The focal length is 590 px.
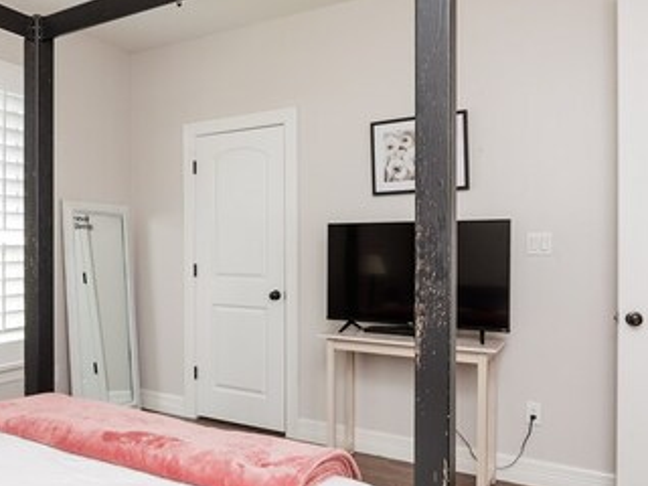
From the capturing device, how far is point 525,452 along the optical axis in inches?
131

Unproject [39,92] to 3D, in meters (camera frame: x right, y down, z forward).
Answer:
(-1.00, -0.53, 1.94)

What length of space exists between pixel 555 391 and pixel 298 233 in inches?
65.0

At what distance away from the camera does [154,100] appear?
4349 millimetres

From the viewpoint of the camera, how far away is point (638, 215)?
2981 mm

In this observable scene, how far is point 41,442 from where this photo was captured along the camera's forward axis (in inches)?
59.8

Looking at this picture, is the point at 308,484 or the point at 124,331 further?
the point at 124,331

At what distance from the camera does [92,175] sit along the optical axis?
4039mm

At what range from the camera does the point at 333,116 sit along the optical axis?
12.3 ft

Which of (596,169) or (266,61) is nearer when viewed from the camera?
(596,169)

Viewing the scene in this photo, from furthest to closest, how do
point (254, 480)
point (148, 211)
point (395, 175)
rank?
point (148, 211) → point (395, 175) → point (254, 480)

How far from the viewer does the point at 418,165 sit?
1457 millimetres

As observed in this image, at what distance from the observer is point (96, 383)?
12.6ft

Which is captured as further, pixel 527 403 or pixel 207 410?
pixel 207 410

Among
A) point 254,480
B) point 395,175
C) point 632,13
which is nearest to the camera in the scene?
point 254,480

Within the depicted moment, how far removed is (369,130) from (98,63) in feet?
6.77

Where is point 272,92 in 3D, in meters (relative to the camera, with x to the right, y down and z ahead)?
(-0.37, -1.00, 3.94)

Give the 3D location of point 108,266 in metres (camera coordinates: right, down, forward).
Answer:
(-1.58, 0.17, 4.09)

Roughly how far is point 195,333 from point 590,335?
2.42 metres

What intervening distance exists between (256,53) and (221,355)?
209cm

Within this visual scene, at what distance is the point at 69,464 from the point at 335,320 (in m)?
2.43

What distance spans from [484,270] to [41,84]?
227 cm

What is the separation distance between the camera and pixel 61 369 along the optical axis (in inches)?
145
